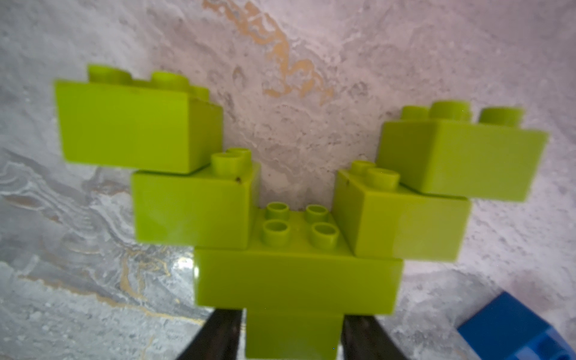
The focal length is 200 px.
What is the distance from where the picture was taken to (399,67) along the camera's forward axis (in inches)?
3.13

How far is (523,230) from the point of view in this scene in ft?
0.319

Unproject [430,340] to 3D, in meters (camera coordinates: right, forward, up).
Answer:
(0.078, 0.110, -0.084)

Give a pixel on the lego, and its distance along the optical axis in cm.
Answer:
[295, 274], 6.1 cm

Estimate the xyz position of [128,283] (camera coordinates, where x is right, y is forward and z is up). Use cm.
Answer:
(-7.7, 9.7, -4.8)

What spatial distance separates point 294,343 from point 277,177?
0.182 ft

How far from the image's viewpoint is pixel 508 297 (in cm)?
10.2

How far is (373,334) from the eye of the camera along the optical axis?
0.065 meters

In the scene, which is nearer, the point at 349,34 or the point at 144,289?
the point at 349,34

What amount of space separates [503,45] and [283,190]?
0.334 feet

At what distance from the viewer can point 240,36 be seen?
0.075 meters

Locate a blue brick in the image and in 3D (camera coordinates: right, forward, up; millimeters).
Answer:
(523,330), at (106, 91, -65)

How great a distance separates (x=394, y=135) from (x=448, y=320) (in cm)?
10.4

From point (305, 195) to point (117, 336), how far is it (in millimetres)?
118

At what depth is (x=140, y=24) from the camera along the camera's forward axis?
0.073 metres

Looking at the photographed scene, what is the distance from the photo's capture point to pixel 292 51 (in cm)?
7.7

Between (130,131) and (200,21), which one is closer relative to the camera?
(130,131)

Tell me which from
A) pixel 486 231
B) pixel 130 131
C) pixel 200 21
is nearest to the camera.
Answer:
pixel 130 131

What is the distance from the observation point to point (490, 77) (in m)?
0.081
